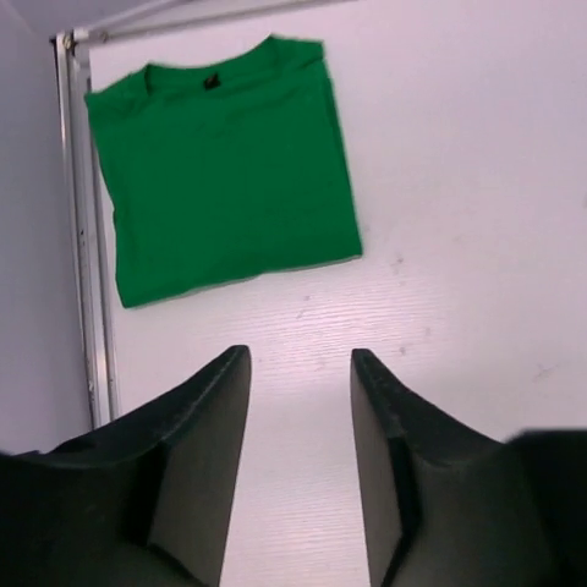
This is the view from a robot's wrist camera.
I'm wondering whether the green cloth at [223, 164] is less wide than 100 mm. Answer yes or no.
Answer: No
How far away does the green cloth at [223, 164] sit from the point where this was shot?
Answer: ~46.8 cm
